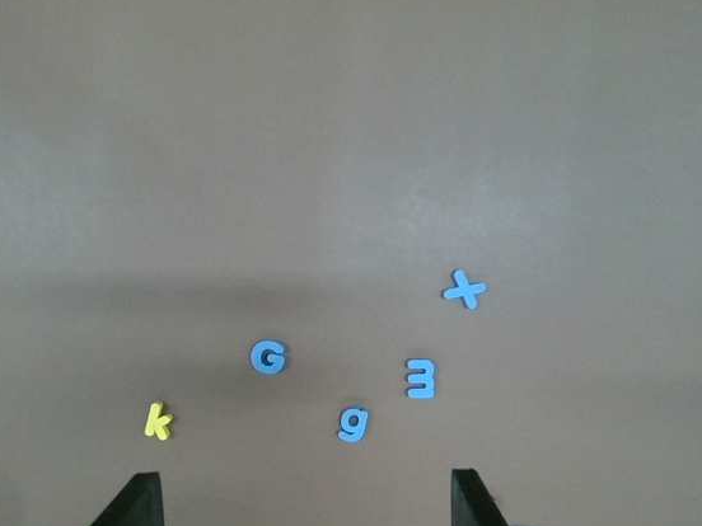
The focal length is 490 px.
If a detector's box for the blue cross-shaped letter at x=462, y=290 landed squarely on the small blue letter at x=267, y=357, is the box displaced to the right or left of where it belongs? Answer: Left.
When the wrist drifts right in the image from above the small blue letter at x=267, y=357, is it going away from or toward the blue cross-shaped letter at x=462, y=290? Answer: Toward.
